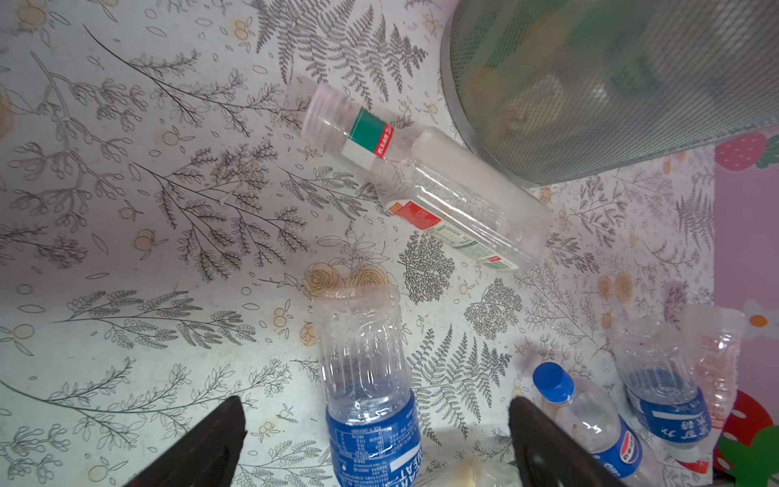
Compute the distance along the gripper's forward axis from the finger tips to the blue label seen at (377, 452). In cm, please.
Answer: 3.4 centimetres
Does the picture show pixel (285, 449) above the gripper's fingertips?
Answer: no
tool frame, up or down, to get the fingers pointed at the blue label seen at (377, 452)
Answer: down
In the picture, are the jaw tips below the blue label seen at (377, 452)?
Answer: no
